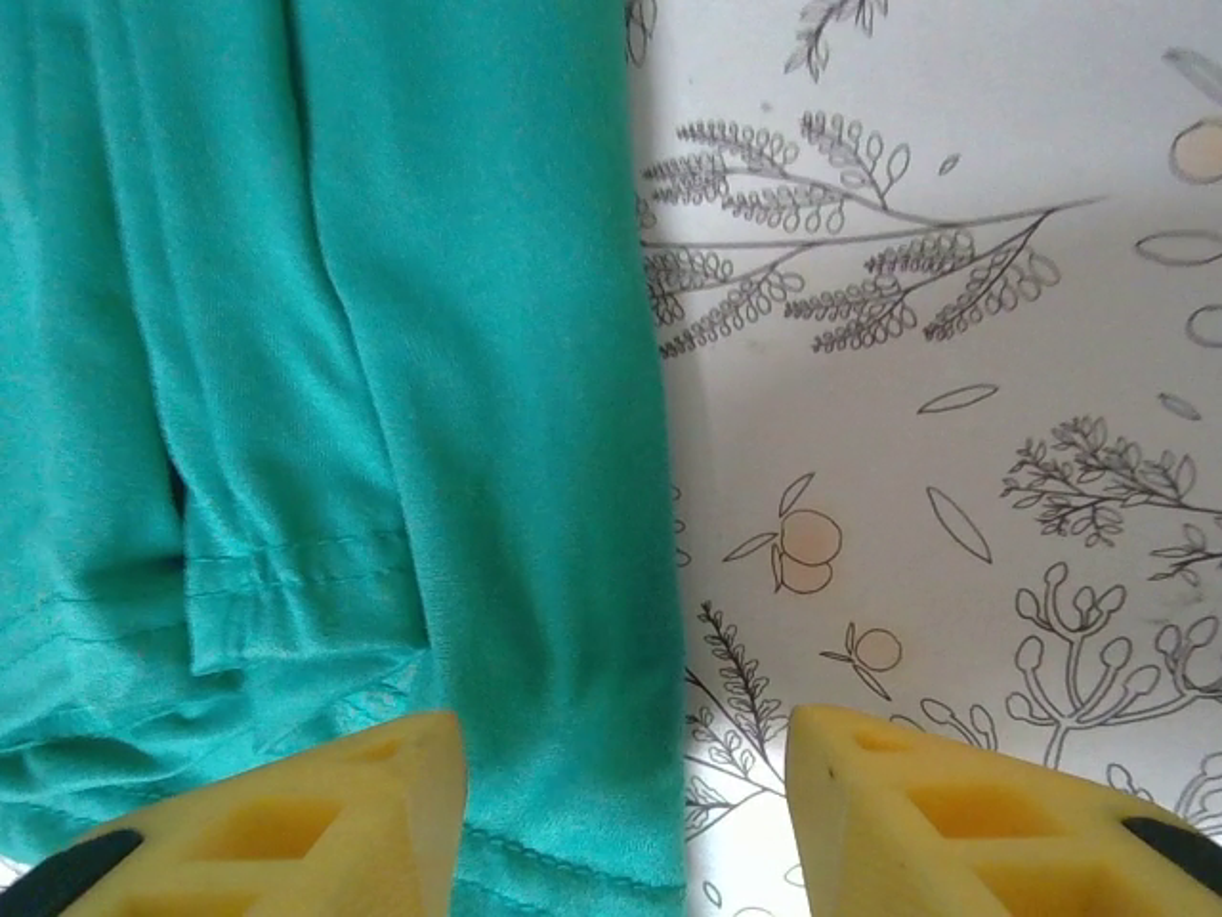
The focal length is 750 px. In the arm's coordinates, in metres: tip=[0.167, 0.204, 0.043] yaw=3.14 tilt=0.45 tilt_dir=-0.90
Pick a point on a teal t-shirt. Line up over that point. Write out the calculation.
Teal t-shirt: at (333, 428)
Going straight down, the gripper lands at: (673, 663)
Error right in the image ≈ -0.056 m
Error up in the image ≈ 0.038 m
Image right, in the arm's axes = (cos(yaw), sin(yaw)) = (cos(3.14), sin(3.14)) = (-1.000, 0.002)
Image up, in the arm's axes = (-sin(yaw), cos(yaw)) = (-0.002, -1.000)
Move = error right × image right + error up × image up = -0.056 × (-1.000, 0.002) + 0.038 × (-0.002, -1.000) = (0.056, -0.038) m
Goal = tip + move = (0.167, 0.204) + (0.056, -0.038) = (0.223, 0.166) m
Length of the move = √(0.056² + (-0.038)²) = 0.068 m
Lined up to begin with (within 0.02 m)? 0.068 ≥ 0.02, so no
